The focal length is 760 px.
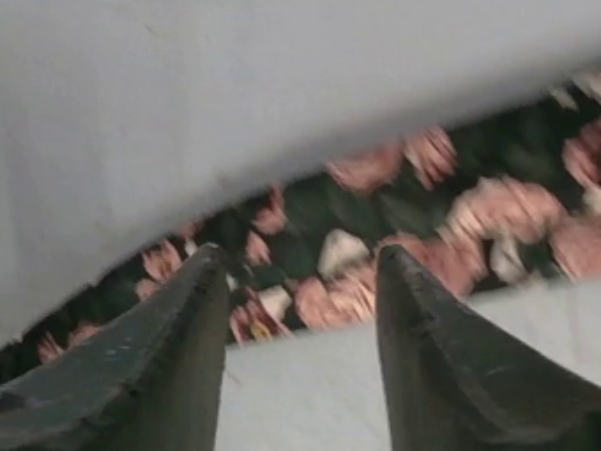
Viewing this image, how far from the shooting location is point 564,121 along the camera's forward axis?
0.183m

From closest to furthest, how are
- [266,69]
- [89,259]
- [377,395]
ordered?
[266,69] < [377,395] < [89,259]

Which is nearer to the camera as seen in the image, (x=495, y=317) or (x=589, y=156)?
(x=589, y=156)

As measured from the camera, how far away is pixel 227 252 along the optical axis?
0.249 metres

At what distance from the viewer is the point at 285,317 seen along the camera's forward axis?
0.822ft

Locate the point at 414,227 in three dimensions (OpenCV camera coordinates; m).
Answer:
(0.032, 0.000, 0.212)

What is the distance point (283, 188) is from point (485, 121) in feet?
0.224

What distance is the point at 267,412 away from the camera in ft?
0.918

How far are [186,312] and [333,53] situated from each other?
12.5 centimetres

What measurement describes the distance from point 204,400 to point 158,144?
0.151 m

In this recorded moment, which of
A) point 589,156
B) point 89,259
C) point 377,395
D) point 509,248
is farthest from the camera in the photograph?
point 89,259

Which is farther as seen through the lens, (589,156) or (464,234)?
(464,234)

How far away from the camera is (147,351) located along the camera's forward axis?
93 millimetres

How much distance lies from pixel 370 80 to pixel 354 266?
0.056 meters

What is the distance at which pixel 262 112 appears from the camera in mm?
232

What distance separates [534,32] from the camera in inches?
7.27

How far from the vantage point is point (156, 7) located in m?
0.236

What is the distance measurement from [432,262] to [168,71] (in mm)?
103

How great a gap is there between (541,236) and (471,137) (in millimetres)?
32

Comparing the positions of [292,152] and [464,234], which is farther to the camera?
[292,152]

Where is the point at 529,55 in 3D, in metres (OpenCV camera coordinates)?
(0.057, -0.043, 0.188)

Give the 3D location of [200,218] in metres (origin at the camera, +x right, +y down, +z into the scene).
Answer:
(-0.034, -0.003, 0.261)

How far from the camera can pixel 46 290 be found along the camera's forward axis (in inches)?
12.43
